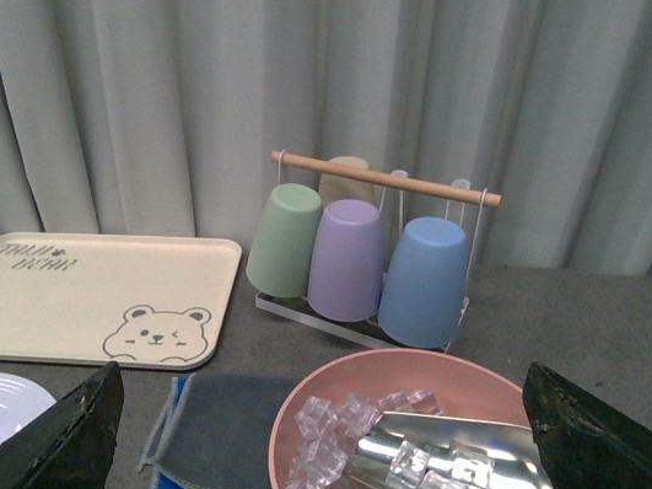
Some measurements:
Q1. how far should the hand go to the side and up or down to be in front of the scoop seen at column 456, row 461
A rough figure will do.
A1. right by 4 in, down by 8 in

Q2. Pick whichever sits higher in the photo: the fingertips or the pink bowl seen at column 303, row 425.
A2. the fingertips

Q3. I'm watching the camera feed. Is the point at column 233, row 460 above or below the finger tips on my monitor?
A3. below

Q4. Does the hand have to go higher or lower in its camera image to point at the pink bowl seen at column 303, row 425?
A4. down

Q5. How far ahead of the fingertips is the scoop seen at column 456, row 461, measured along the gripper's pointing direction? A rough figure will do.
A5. 5 in

